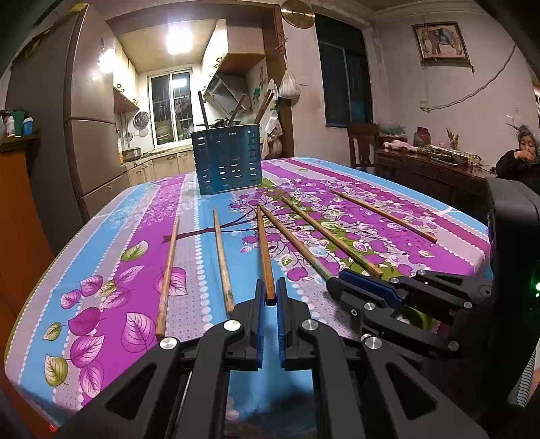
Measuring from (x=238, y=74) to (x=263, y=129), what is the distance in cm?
86.9

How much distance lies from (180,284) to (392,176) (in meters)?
1.33

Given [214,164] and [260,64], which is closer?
[214,164]

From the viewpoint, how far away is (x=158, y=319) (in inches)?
5.45

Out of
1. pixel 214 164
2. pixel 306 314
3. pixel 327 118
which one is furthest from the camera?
pixel 327 118

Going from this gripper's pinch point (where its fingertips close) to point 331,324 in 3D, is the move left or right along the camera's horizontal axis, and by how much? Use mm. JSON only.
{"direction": "right", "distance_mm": 45}

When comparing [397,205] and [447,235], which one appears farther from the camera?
[397,205]

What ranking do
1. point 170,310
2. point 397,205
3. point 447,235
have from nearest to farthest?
point 170,310, point 447,235, point 397,205

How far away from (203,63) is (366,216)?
3563mm

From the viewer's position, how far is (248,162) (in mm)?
435

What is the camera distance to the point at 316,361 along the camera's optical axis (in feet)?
0.20

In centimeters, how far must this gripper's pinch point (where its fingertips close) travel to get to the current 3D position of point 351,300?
5.8

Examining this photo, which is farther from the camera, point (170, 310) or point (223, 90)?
point (223, 90)

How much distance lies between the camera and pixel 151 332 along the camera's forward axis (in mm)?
131

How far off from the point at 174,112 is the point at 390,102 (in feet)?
10.88

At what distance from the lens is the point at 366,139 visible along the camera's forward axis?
72.01 inches

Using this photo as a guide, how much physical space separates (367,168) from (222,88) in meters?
1.96

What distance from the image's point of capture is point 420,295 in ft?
0.37

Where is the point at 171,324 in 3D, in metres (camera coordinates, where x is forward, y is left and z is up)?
(0.140, 0.078, -0.075)

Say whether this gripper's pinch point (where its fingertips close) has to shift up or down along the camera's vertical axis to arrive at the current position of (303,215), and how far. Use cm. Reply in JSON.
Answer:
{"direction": "up", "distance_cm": 5.5}

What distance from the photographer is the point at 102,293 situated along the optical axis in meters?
0.17

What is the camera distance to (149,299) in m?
0.16

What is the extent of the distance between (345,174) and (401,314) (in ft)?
1.61

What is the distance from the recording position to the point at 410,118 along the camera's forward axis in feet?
5.28

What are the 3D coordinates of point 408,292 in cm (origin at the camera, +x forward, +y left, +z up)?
(12.1, -10.1, -4.5)

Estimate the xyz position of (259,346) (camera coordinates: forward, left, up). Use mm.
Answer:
(72, 4, -45)

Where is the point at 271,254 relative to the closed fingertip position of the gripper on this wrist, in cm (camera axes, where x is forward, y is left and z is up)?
(9.2, -0.2, 0.9)
